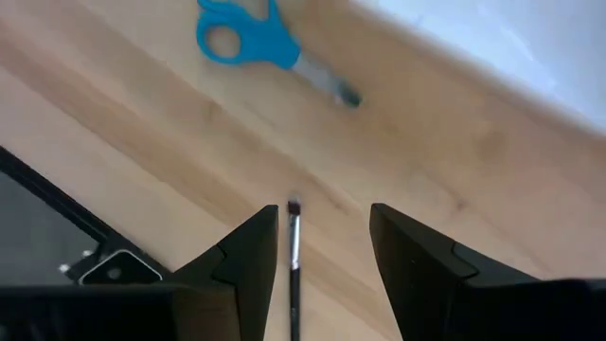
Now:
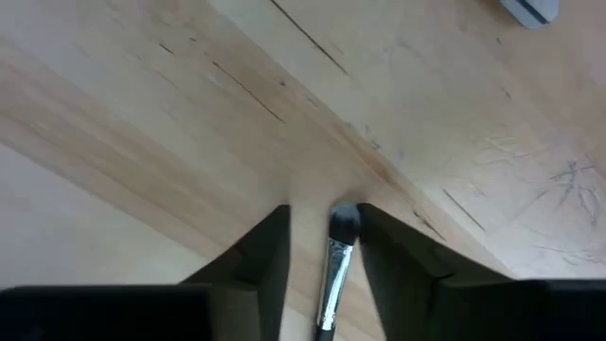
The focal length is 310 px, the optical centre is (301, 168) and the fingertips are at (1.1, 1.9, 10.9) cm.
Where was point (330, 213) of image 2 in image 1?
[286, 200]
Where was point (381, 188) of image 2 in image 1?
[308, 186]
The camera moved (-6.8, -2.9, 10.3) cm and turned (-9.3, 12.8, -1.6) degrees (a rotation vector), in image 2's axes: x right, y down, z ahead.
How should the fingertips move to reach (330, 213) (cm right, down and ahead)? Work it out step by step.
In image 1: (286, 200)
Lens distortion: small
Corrected for the turn = (286, 200) rotated by (9.3, -12.8, 1.6) degrees = (214, 148)
Parallax in x = 214 - 330 = -116 px
Pixels from centre = 214 - 301 = -87 px
Depth = (focal length × move right - pixels from centre × move ahead) / parallax = (310 × (-6.8) - (-87) × 10.3) / (-116) = (-2108 - (-896.1)) / (-116) = -1211.9 / (-116) = 10.4 cm
Right of the camera = (x - centre x) × depth / focal length = (330 - 301) × 10.4 / 310 = 1.0 cm
Down from the camera = (y - centre y) × depth / focal length = (213 - 168) × 10.4 / 310 = 1.5 cm
From the fingertips = (right, down, depth) - fingertips = (1.0, 1.5, 10.4) - (1.1, 1.9, 10.9) = (-0.1, -0.4, -0.5) cm
Between the fingers? yes
